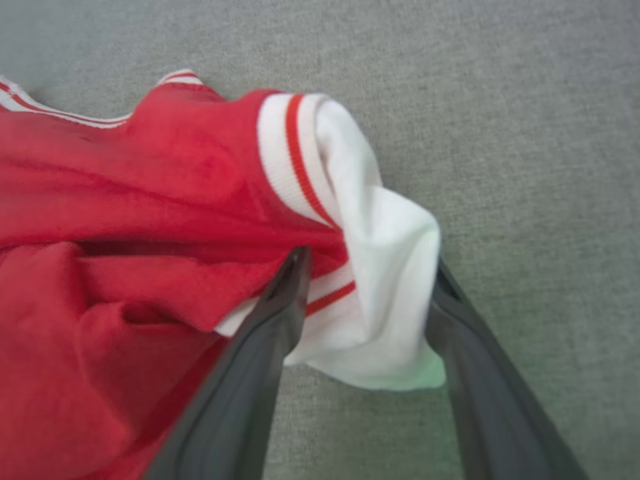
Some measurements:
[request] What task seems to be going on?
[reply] The gripper seems to be handling a piece of clothing, perhaps to fold or move it.
[request] Estimate how far from the lens the spot at pixel [514, 323] is.
[reply] approximately 10.3 centimeters
[request] camera distance: the spot at [601, 166] less than the spot at pixel [157, 39]? Return a boolean.
[reply] true
[request] How far apart are the spot at pixel [533, 232] and the spot at [601, 166] in real space, point to point?
[reply] approximately 3.7 centimeters
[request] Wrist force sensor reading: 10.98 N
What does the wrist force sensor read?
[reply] The wrist force sensor reads 10.98 N.
[request] Depth to the spot at pixel [485, 37], please.
[reply] approximately 13.4 centimeters
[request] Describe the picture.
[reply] A dark two-fingered gripper is at a crumpled red garment with white, red-striped trim and a white part, lying on a grey fabric-like surface.
